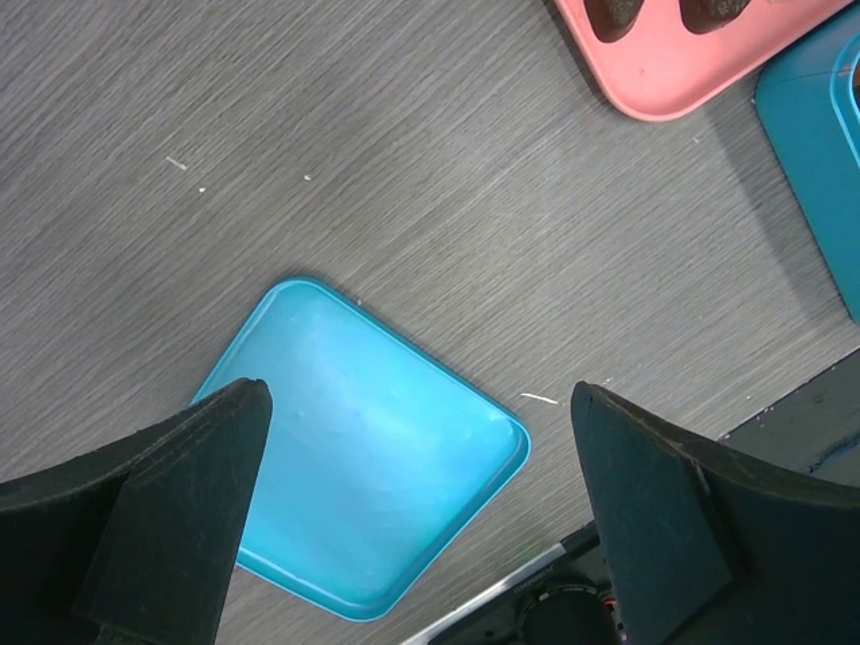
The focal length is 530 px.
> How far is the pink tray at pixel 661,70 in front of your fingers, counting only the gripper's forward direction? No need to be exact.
7 inches
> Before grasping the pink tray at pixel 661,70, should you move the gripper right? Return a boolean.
true
